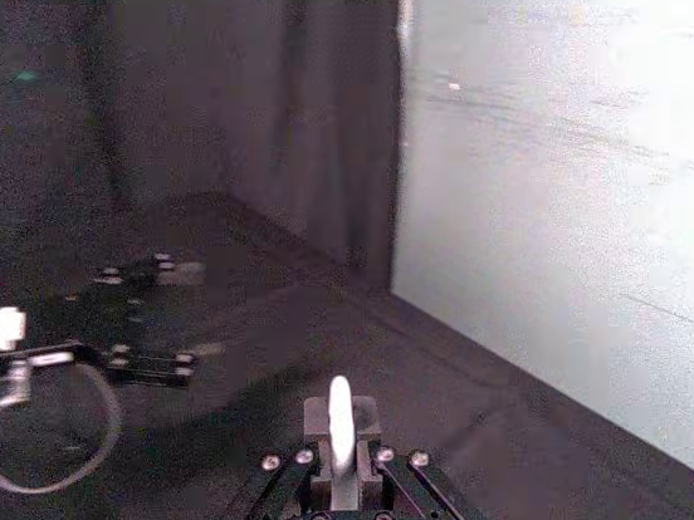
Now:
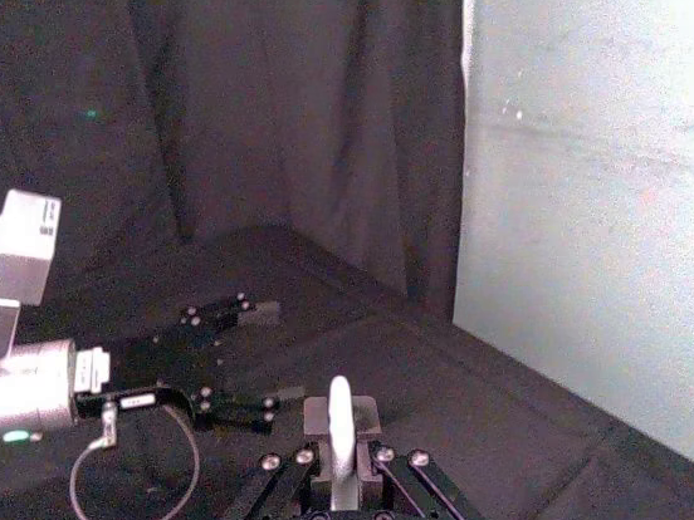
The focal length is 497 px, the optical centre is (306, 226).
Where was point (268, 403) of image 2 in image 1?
[185, 359]
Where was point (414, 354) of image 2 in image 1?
[341, 315]
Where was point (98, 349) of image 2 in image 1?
[11, 309]
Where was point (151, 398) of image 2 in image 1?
[67, 356]
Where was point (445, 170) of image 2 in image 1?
[384, 140]
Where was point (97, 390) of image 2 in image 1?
[5, 347]
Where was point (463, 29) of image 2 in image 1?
[401, 0]
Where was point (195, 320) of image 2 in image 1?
[115, 280]
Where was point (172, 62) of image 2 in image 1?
[105, 22]
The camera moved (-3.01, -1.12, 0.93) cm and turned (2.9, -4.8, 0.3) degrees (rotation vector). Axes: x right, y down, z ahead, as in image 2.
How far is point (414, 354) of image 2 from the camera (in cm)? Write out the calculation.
In image 1: (341, 315)
Lens distortion: small
Without the rotation = (341, 315) rotated by (-2.9, 4.8, -0.3) degrees = (384, 342)
Parallax in x = 384 - 414 = -30 px
Pixels from centre = 384 - 306 = 78 px
Depth = (focal length · move right - pixels from centre · move ahead) / parallax = (497 · (-3.01) - 78 · 0.93) / (-30) = (-1495.97 - 72.54) / (-30) = -1568.51 / (-30) = 52.3 cm
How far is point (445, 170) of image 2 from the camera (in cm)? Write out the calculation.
In image 1: (384, 140)
Lens distortion: small
Without the rotation = (384, 140) rotated by (-2.9, 4.8, -0.3) degrees = (426, 164)
Parallax in x = 426 - 445 = -19 px
Pixels from centre = 426 - 306 = 120 px
Depth = (focal length · move right - pixels from centre · move ahead) / parallax = (497 · (-3.01) - 120 · 0.93) / (-19) = (-1495.97 - 111.6) / (-19) = -1607.57 / (-19) = 84.6 cm
